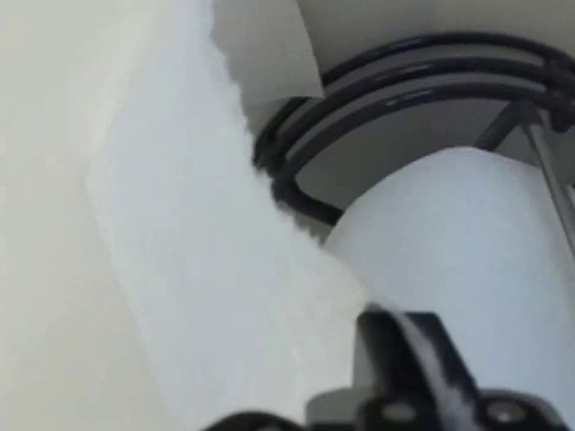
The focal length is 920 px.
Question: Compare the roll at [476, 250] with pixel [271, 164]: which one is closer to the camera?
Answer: the roll at [476, 250]

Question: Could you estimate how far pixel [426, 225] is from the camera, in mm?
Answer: 292 mm

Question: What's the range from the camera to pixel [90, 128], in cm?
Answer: 36.5 cm

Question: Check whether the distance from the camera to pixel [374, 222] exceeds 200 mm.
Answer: yep

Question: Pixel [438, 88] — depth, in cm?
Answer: 32.9 cm

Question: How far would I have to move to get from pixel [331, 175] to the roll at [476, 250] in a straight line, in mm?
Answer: 102 mm

